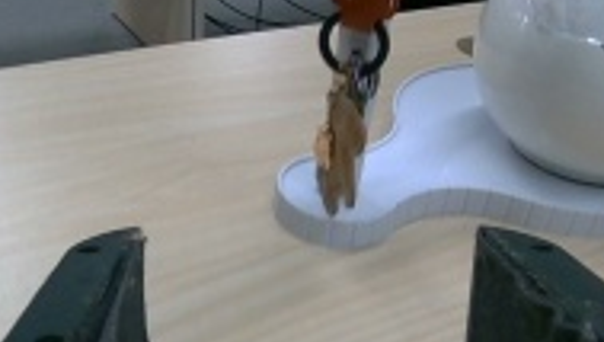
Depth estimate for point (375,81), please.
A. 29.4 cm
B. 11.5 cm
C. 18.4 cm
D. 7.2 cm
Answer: A.
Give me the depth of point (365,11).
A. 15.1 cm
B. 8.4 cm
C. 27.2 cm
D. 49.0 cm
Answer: C.
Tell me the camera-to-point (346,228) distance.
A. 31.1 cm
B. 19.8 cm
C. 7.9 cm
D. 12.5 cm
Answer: A.
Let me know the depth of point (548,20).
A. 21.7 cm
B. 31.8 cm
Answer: B.
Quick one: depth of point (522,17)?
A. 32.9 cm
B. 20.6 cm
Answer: A.
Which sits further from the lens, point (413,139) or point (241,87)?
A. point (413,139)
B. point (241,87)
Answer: B.
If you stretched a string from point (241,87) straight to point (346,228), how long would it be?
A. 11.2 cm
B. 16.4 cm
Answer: B.
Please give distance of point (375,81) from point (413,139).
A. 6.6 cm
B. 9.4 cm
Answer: B.
